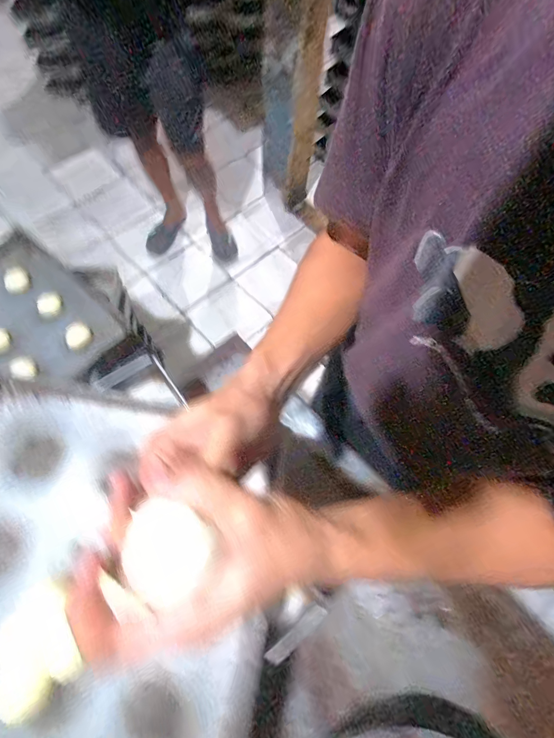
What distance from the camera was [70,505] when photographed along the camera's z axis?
509mm

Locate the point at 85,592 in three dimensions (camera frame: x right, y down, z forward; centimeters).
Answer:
(-9.7, 11.4, 18.5)

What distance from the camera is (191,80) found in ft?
3.842

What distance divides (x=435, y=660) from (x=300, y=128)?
182.7cm

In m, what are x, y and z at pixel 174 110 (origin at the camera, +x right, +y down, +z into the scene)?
(-0.349, -0.880, 1.244)

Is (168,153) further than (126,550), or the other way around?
(168,153)

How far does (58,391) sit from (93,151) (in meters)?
1.639

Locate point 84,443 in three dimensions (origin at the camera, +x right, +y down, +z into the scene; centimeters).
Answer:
(-28.2, 11.0, 53.4)

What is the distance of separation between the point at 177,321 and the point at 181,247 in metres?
0.390

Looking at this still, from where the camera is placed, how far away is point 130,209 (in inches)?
67.98

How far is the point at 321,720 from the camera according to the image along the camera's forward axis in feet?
1.836

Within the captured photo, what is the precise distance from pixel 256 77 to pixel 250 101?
8.2 centimetres

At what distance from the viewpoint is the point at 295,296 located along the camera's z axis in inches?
15.29

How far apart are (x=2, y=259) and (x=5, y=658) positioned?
33.40 inches

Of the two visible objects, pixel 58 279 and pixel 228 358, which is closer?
pixel 228 358

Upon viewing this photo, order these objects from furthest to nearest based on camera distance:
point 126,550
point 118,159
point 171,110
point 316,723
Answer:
point 118,159 → point 171,110 → point 316,723 → point 126,550

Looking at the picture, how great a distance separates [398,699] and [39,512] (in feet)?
2.032

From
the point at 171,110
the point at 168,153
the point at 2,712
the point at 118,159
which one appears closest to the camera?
the point at 2,712

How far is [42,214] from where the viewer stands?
5.242 ft

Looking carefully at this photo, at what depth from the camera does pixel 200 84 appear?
120.6cm

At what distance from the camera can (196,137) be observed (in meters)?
1.404

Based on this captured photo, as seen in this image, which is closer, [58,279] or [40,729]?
[40,729]

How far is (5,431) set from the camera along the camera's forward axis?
52.7cm
